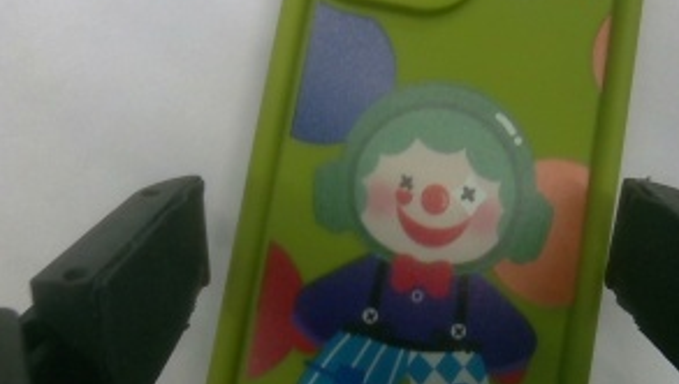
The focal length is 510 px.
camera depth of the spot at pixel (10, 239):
11.9 centimetres
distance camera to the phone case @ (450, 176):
8.8 centimetres
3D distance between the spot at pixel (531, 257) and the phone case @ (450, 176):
2.0 centimetres
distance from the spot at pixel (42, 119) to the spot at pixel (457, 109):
9.5 centimetres
